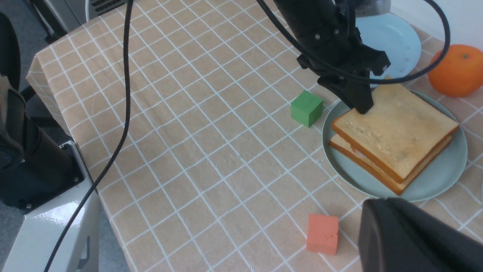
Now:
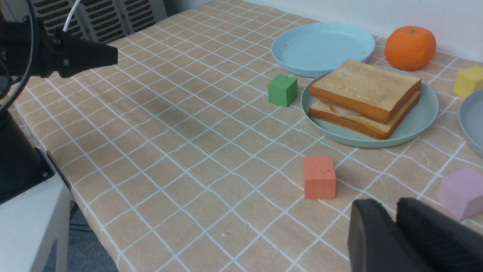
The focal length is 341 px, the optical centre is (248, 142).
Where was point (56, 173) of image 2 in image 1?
[85, 176]
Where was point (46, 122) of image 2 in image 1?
[75, 108]
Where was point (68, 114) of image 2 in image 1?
[95, 100]
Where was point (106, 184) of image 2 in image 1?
[129, 196]
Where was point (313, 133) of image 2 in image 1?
[329, 169]
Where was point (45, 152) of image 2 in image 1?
[75, 145]
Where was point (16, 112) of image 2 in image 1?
[48, 88]
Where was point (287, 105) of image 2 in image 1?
[309, 125]
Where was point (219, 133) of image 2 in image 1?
[236, 150]
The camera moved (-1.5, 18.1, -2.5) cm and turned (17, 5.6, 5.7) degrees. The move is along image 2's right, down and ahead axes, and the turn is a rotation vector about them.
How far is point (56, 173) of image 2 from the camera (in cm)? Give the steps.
Match in image 1: (85, 176)
Lens distortion: small
Without the rotation = (85, 176) rotated by (-17, -5.6, -5.7) degrees = (35, 311)
Shift in y = 311 - 173 = 138 px
Pixels from centre = 311 - 142 = 169 px
Depth = (focal length * move down - pixels from centre * move ahead) / shift = (341 * 18.1 - 169 * (-2.5)) / 138 = (6172.1 - (-422.5)) / 138 = 6594.6 / 138 = 47.8 cm
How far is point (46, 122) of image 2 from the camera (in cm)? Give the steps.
Match in image 1: (75, 108)
Lens distortion: small
Without the rotation = (75, 108) rotated by (-17, -5.6, -5.7) degrees = (28, 232)
Shift in y = 232 - 122 = 110 px
Pixels from centre = 232 - 142 = 90 px
Depth = (focal length * move down - pixels from centre * move ahead) / shift = (341 * 18.1 - 90 * (-2.5)) / 110 = (6172.1 - (-225)) / 110 = 6397.1 / 110 = 58.2 cm
